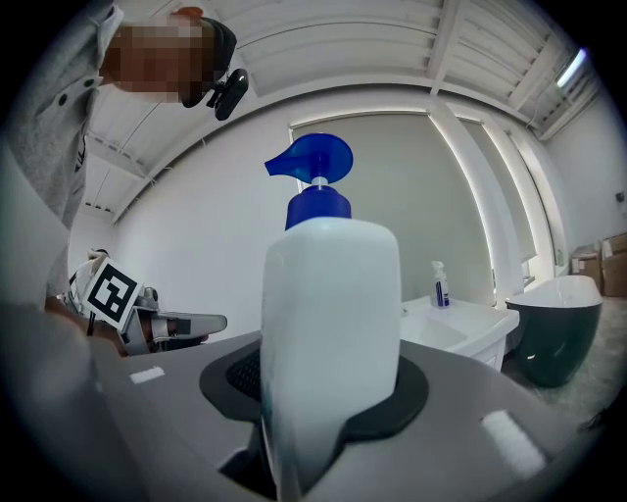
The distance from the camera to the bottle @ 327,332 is 5.0 cm.
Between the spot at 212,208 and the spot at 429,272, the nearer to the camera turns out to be the spot at 429,272.
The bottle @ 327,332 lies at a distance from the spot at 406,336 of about 60.0 cm.
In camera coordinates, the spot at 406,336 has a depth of 45.7 cm.
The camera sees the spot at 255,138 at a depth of 106.0 cm.
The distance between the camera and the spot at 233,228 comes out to 97.5 cm.
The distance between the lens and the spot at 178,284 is 103.0 cm.
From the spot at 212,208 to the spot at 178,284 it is 74.6 cm.
